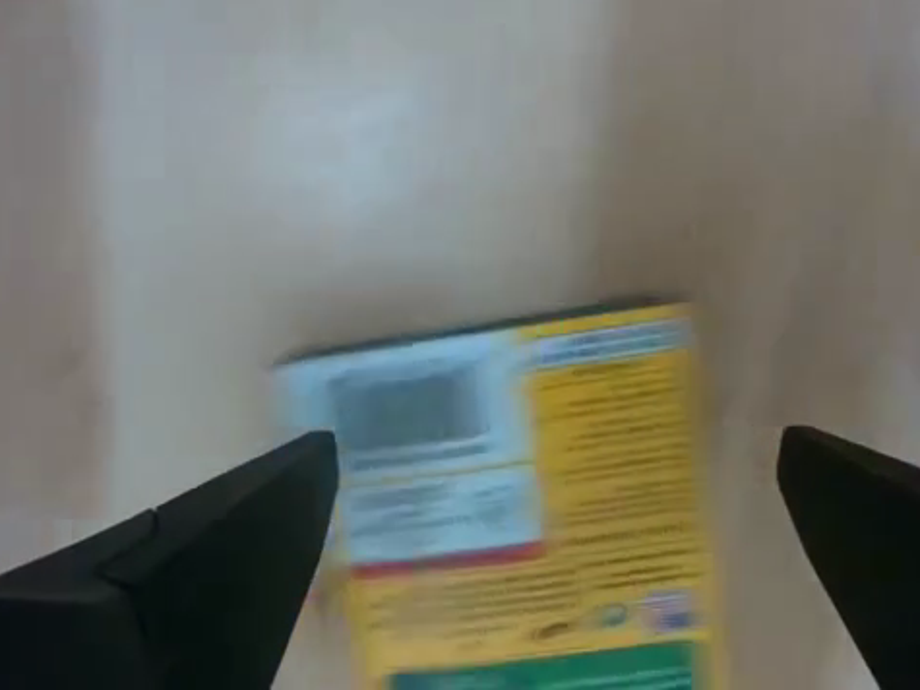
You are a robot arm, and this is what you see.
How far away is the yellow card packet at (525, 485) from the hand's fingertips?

1.0 centimeters

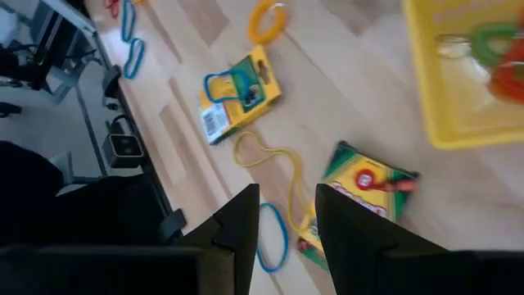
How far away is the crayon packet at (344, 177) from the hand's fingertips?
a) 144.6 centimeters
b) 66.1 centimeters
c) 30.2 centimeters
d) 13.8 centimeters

d

